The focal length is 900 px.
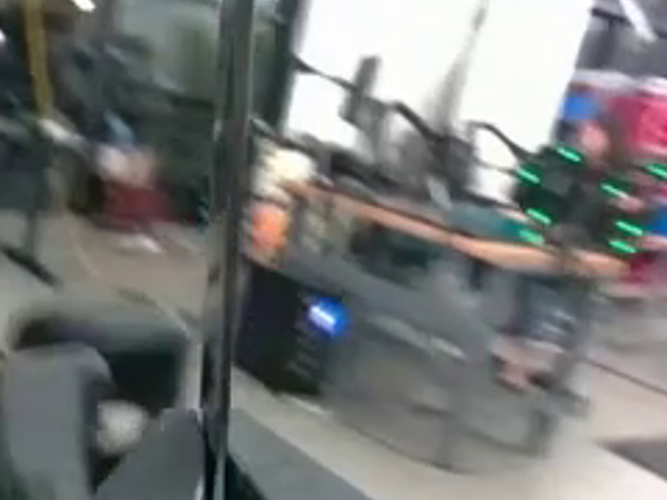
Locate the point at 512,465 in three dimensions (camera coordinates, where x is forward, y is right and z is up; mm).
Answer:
(3588, 655, -815)

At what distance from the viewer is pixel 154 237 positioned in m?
5.988

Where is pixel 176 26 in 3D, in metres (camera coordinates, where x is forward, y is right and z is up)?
(5.700, -0.993, 1.408)

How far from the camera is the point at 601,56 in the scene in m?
5.103

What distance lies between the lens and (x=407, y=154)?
4.148 metres

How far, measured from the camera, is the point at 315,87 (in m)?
5.260

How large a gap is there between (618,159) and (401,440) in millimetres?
1382

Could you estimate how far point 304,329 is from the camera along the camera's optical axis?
373.7cm

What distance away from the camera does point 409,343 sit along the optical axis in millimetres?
4155

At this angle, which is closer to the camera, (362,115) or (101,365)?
(101,365)

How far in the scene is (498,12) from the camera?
4508 mm

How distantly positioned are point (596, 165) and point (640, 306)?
3035 millimetres

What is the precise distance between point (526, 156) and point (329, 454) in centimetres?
149.8

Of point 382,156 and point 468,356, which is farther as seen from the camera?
point 382,156

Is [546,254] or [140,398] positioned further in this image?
[546,254]

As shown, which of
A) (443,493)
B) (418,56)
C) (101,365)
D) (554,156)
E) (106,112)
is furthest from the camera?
(106,112)

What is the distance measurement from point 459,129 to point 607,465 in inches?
62.09

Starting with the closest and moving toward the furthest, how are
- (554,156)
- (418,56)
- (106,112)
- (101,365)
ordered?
(101,365)
(554,156)
(418,56)
(106,112)

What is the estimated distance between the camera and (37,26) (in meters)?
5.128

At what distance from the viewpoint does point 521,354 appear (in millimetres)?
3935

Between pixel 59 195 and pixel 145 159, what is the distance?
63.2 centimetres

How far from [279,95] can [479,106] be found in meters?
1.453

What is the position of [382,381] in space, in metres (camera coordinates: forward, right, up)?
(4.178, 0.201, -0.594)
